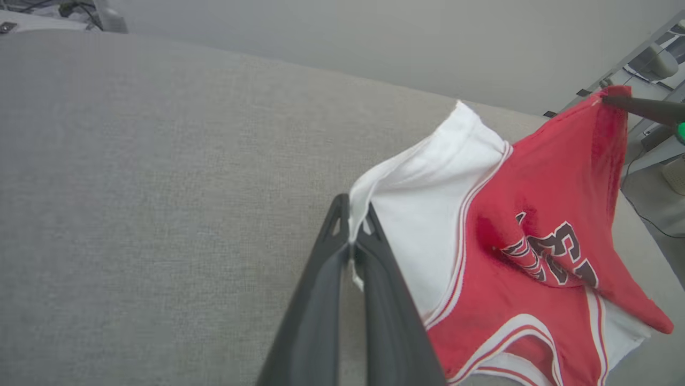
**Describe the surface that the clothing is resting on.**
It is resting on a flat, grey surface that looks like woven fabric.

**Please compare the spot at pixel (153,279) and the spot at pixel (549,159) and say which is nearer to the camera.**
spot at pixel (153,279)

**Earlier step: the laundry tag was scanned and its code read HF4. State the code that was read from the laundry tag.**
The laundry tag's code was HF4.

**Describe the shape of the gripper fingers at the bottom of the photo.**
The gripper fingers are long and narrow, tapering toward their tips.

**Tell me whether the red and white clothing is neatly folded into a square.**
No, it isn't.

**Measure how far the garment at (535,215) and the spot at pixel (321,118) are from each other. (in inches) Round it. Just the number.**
10

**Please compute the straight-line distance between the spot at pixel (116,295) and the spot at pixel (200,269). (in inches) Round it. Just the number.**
2

